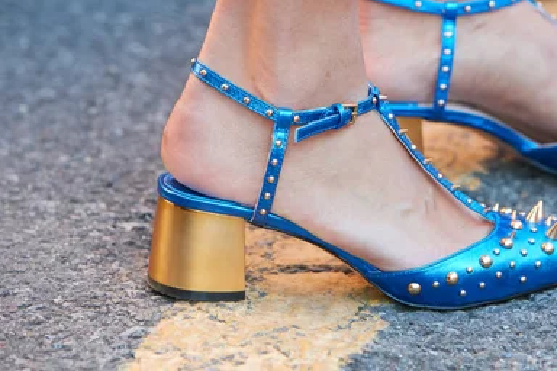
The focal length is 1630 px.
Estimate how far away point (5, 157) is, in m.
1.069
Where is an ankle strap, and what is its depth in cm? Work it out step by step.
Location: (285, 125)
Opposite edges: (192, 73), (373, 109)
Apparent size = sqrt((373 - 192)^2 + (109 - 73)^2) = 185 px
Physical size: about 9.8 cm
Depth = focal length * physical size / apparent size = 1630 * 9.8 / 185 = 86.3 cm
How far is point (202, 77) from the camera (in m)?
0.859
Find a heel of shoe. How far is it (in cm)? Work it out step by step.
Location: (197, 254)
Opposite edges: (154, 223), (244, 290)
Apparent size = sqrt((244 - 154)^2 + (290 - 223)^2) = 112 px
Physical size: about 6.0 cm
Depth = focal length * physical size / apparent size = 1630 * 6.0 / 112 = 87.3 cm
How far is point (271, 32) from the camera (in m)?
0.844
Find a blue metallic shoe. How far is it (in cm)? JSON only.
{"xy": [431, 286], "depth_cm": 88.3}
